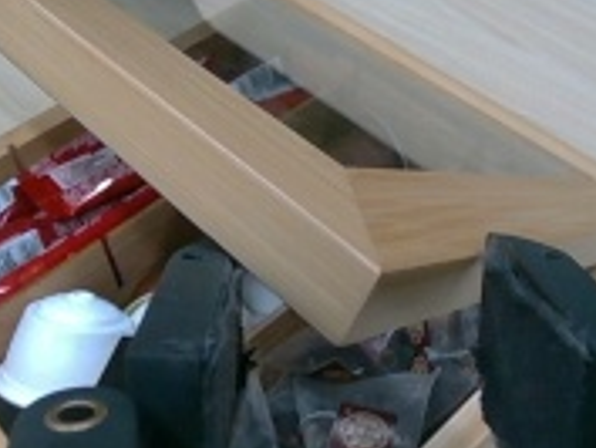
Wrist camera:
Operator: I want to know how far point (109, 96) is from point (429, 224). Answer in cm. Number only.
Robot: 5.7
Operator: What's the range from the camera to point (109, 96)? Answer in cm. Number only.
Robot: 12.3
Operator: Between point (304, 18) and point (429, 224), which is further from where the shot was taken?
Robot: point (304, 18)
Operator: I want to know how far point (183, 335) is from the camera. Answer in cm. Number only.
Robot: 7.3
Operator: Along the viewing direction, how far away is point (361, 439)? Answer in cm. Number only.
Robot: 23.8
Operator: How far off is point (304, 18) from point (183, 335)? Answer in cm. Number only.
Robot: 31.2
